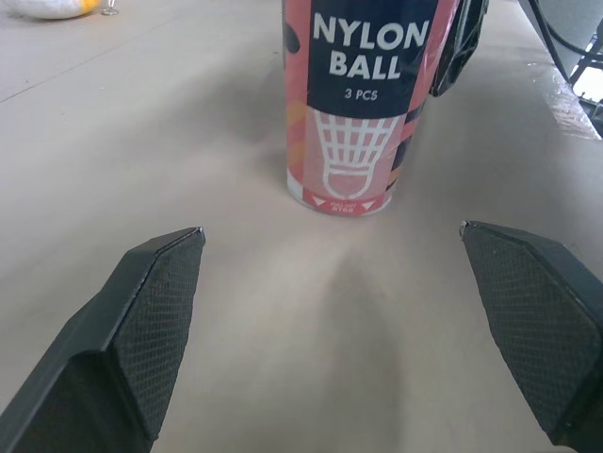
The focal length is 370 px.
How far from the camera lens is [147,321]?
0.066 meters

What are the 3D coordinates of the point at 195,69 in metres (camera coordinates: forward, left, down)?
(0.288, 0.084, -0.122)

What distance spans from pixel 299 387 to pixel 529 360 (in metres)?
0.073

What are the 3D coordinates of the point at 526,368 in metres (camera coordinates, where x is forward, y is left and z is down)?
(0.073, -0.045, 0.028)

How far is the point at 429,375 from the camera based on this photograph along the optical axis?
12.5 centimetres

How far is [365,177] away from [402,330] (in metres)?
0.063

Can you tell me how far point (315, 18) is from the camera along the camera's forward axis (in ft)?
0.382

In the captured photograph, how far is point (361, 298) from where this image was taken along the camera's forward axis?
150 mm

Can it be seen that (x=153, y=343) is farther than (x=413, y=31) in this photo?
No

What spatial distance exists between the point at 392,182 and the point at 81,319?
0.136 m

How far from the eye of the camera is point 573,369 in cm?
6.1

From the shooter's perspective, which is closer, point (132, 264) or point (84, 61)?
point (132, 264)

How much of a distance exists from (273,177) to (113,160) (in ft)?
0.289

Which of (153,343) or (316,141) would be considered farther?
(316,141)

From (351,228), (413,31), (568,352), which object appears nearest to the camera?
(568,352)

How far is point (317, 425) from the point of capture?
0.370 feet

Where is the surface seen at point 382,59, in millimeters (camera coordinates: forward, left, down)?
(121, -26, -54)

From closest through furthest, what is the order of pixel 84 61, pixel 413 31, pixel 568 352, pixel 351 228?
pixel 568 352 < pixel 413 31 < pixel 351 228 < pixel 84 61

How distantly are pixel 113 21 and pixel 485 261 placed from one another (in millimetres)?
420

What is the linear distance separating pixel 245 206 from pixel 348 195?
0.051 metres

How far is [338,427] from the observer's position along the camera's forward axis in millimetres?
112

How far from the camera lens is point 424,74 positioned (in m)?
0.131

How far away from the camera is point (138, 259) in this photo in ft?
0.237
